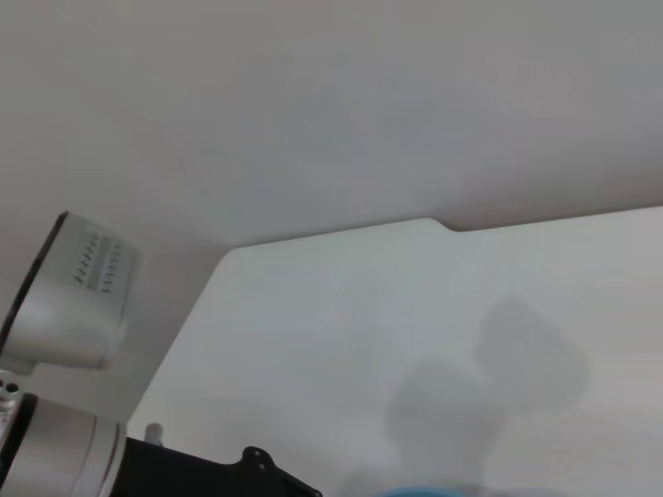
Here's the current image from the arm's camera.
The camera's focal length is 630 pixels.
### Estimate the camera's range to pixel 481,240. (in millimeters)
529

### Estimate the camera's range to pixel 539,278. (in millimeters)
461

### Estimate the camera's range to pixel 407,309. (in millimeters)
542

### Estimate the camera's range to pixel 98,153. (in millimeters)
746

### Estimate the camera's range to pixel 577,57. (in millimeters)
379

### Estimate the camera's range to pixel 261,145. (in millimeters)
600

